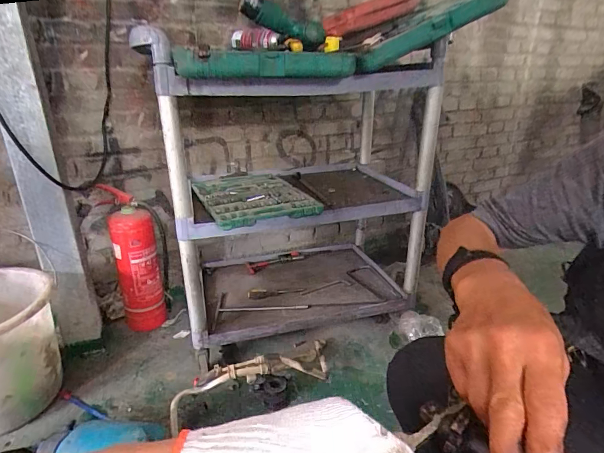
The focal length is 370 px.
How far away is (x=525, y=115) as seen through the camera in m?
2.165

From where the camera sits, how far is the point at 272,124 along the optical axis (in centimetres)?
125.3

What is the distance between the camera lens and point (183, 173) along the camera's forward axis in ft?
2.720

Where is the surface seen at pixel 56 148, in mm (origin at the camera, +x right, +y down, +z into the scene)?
(-639, -202, 933)

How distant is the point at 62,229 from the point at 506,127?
2208mm

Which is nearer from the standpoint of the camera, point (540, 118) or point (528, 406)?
point (528, 406)

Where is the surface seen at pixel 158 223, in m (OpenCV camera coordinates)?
(-0.464, -0.010, 1.166)

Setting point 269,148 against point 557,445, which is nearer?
point 557,445

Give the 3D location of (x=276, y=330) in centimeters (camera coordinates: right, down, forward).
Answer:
(-7.3, 29.4, 103.9)

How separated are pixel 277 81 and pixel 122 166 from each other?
62.8cm

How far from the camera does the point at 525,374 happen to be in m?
0.246

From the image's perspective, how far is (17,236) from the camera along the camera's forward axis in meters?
1.025

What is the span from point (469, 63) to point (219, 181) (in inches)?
58.84

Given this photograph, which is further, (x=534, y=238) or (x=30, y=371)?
(x=30, y=371)

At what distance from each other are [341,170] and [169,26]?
2.255ft

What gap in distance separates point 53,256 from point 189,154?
0.476 meters

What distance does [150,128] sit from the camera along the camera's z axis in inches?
42.99

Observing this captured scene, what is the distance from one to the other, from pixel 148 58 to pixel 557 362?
3.321 ft

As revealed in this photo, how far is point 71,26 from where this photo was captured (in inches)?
35.91

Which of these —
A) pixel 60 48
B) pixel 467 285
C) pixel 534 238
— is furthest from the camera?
pixel 60 48

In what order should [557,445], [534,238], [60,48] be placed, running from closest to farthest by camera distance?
1. [557,445]
2. [534,238]
3. [60,48]

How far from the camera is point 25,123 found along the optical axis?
802 mm

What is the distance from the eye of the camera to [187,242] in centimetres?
86.4
